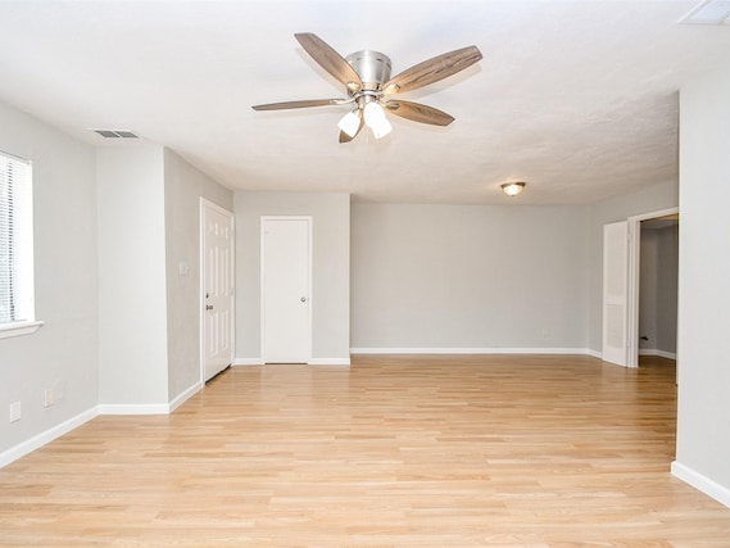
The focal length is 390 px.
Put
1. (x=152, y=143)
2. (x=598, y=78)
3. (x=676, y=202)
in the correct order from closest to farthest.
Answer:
(x=598, y=78) → (x=152, y=143) → (x=676, y=202)

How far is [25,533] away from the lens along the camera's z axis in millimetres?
1939

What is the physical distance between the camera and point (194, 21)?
176cm

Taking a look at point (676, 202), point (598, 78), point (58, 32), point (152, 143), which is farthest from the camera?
point (676, 202)

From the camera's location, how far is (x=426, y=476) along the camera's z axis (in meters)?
2.43

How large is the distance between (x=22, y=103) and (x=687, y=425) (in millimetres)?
4748

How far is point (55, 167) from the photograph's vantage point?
3.08m

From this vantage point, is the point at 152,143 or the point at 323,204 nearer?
the point at 152,143

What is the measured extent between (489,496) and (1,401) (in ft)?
10.4

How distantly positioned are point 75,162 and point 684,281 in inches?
180

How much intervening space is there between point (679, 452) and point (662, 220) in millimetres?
4352

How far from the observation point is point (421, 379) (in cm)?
477

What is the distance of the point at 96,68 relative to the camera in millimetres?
2174

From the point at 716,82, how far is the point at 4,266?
458cm

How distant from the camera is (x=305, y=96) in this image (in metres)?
2.50

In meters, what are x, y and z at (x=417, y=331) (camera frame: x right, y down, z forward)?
(0.86, 0.94, 6.29)

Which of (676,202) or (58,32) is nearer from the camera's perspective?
(58,32)

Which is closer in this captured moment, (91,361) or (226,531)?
(226,531)

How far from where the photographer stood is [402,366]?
17.8ft

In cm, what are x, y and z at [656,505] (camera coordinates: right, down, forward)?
(162, 129, 214)

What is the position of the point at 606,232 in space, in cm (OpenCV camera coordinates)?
(362, -61, 576)

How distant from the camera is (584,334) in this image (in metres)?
6.36

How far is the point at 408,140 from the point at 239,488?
9.32 feet
